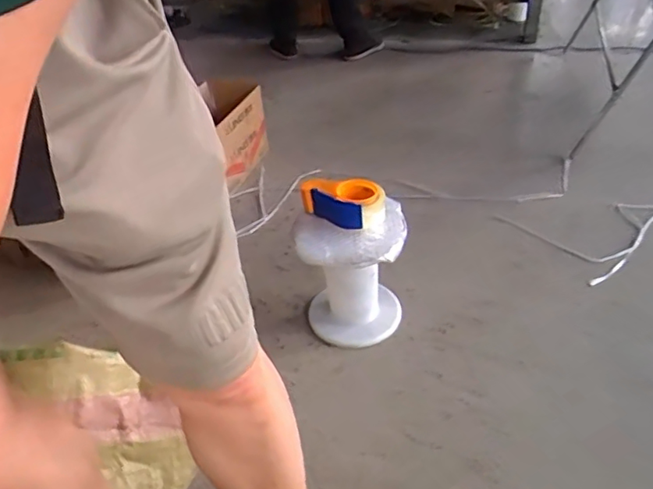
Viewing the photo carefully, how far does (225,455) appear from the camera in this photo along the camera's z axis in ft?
1.977

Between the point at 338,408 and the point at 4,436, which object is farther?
the point at 338,408

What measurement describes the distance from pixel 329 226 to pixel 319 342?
26.6 centimetres

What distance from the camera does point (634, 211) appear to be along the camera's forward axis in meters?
1.511

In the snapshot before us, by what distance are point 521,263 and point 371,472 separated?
661 millimetres

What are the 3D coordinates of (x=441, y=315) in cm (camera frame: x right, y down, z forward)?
(25.0, 15.5, 124.9)

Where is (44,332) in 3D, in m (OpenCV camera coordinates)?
(-0.588, 0.184, 1.192)

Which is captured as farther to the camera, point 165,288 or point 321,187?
point 321,187

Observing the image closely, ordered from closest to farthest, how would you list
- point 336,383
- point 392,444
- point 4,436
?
point 4,436 < point 392,444 < point 336,383

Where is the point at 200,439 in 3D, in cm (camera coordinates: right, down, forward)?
(-13.2, 20.4, 59.6)

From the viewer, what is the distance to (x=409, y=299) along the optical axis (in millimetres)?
1266

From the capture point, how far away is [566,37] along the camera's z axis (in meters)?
2.145

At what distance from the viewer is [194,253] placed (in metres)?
0.469

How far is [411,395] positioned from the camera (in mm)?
1068

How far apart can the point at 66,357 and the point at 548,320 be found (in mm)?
968

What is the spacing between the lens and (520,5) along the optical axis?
7.534 feet

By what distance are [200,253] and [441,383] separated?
728mm

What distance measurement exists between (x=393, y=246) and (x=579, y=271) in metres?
0.583

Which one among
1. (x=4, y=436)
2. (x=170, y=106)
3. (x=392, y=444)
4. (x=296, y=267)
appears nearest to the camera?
(x=170, y=106)

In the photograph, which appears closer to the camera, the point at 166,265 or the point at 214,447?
the point at 166,265

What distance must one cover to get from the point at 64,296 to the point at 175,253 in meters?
0.892

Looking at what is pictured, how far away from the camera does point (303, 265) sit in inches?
53.20

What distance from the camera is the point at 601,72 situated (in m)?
1.627
